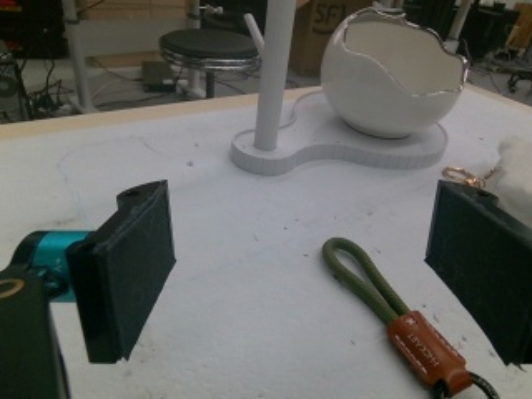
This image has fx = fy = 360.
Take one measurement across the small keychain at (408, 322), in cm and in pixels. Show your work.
Actual span ≈ 2.0 cm
Endpoints: (391, 339), (419, 313)
Apparent span = √((419 − 391)² + (339 − 313)²) = 38 px
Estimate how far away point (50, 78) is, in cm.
189.8
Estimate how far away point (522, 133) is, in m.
0.46
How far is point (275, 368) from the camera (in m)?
0.17
